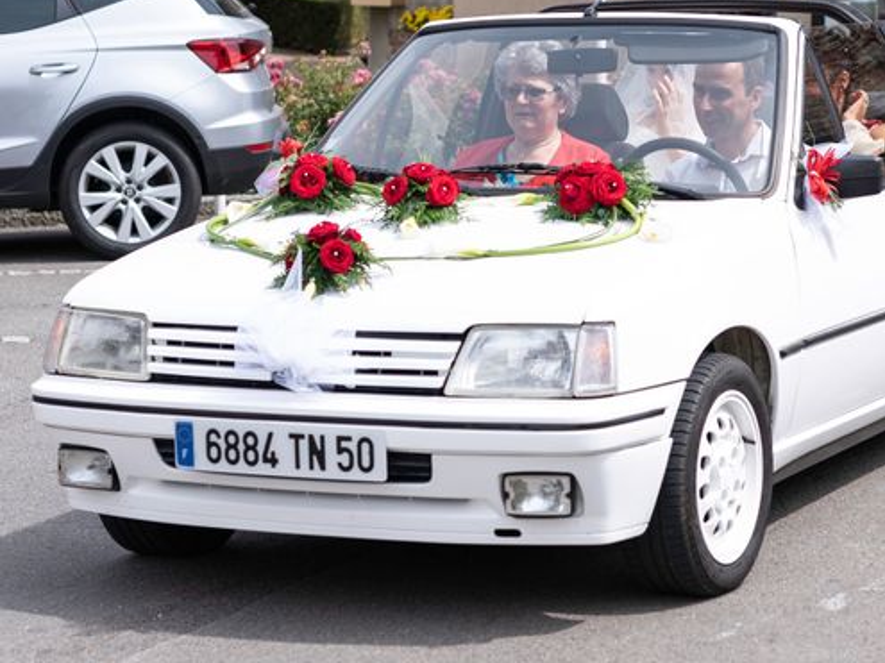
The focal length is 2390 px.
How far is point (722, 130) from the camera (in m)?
6.88
